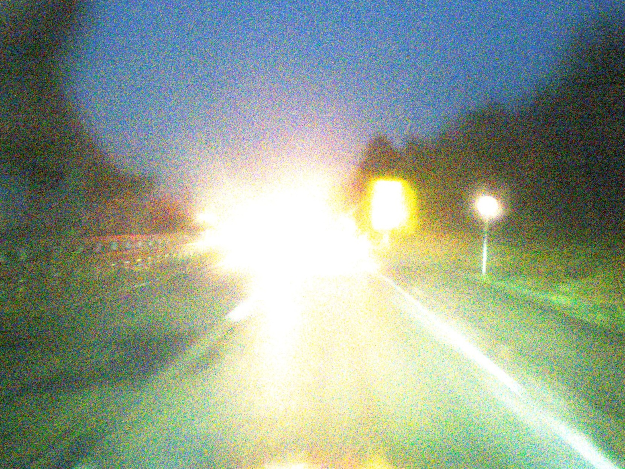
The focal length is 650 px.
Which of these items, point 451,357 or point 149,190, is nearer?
point 451,357

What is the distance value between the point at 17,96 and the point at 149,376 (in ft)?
54.5

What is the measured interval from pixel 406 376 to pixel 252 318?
16.3 ft

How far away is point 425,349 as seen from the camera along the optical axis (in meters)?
8.24

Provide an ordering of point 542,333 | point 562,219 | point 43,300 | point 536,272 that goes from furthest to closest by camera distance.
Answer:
point 562,219 > point 536,272 > point 43,300 > point 542,333

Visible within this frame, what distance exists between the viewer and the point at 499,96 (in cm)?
2175

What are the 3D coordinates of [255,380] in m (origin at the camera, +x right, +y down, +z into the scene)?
(-0.58, 1.42, 6.68)

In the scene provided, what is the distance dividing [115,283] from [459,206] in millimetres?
11812

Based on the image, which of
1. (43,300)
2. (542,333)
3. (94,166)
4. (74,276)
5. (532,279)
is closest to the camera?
(542,333)

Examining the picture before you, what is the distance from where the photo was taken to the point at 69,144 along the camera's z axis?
31.3m

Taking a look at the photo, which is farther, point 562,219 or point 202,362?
point 562,219

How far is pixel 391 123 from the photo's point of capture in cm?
5556

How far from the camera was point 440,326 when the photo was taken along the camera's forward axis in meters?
10.3

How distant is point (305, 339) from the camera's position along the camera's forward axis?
9.10 m

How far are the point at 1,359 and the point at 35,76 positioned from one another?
1275 cm

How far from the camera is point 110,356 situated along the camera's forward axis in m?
8.03

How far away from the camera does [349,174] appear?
2213 inches

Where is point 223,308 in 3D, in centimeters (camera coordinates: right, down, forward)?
(-171, 136, 1265)

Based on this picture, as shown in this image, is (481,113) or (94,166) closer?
(481,113)

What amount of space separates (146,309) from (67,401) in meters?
6.75

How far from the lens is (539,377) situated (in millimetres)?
6706

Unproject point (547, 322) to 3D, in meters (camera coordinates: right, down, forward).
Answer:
(3.69, 1.32, 10.00)

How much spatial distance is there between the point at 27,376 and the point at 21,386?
0.47m
